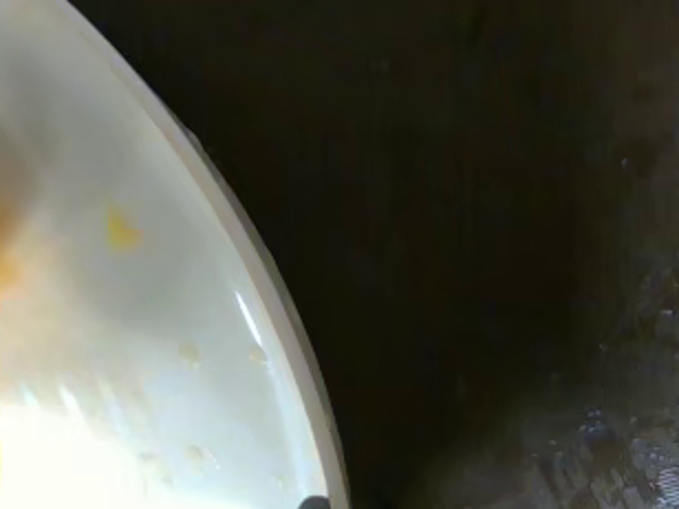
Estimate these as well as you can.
The actual distance between the surface at <609, 67> and the surface at <331, 126> is close to 3.4 cm.
The surface at <307, 234> has a depth from the camera of 9.6 cm.
From the viewpoint of this photo, the surface at <658, 7> is 7.9 cm away.
In camera coordinates, the surface at <435, 111> has a depth of 8.8 cm.
As far as I can tell, the surface at <609, 67> is 8.2 cm from the camera.
